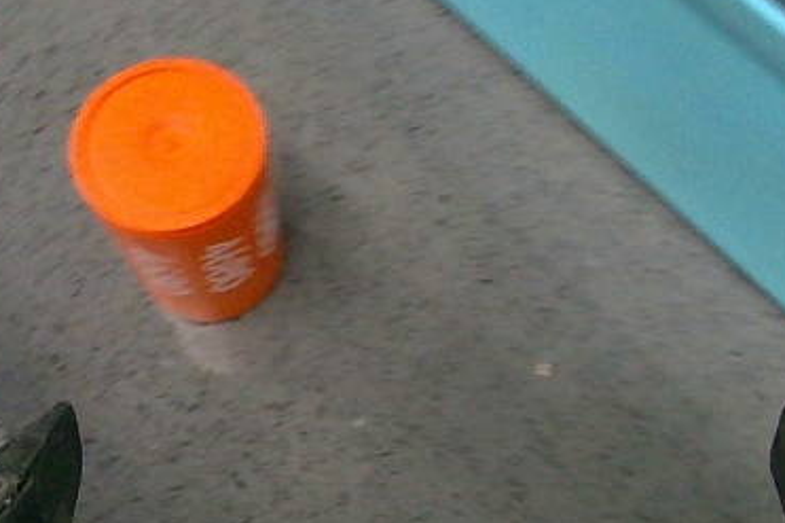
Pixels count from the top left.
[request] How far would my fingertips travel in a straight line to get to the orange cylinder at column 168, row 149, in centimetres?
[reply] Around 11.5 centimetres
